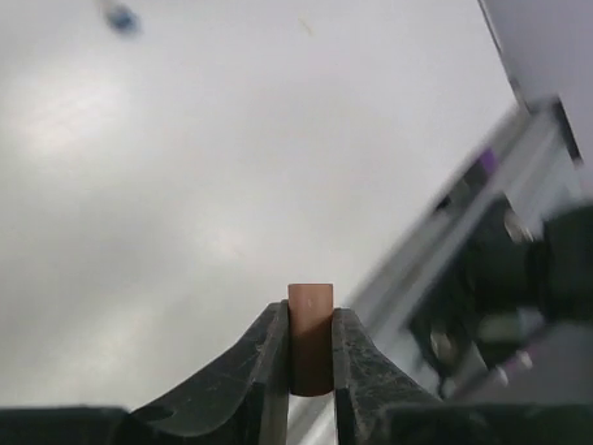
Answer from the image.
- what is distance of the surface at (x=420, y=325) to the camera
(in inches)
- 15 in
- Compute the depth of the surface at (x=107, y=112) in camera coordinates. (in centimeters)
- 26 cm
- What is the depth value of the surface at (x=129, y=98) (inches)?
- 11 in
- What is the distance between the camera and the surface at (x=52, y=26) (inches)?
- 10 in
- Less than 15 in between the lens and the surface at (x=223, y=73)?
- Yes
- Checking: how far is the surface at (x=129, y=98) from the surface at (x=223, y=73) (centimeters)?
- 6 cm
